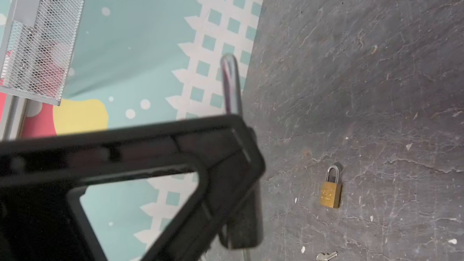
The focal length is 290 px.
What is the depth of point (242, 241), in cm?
7.1
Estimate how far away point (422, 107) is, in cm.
23.9
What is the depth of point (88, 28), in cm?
60.2
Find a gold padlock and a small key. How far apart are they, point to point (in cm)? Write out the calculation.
Gold padlock: at (330, 193), depth ~ 30.5 cm
Small key: at (324, 256), depth ~ 30.7 cm
Gap in the image plane ~ 6.3 cm
Depth gap = 30.7 - 30.5 = 0.2 cm
Total distance = sqrt(gap in the image plane**2 + depth gap**2) = sqrt(6.3**2 + 0.2**2) = 6.3 cm
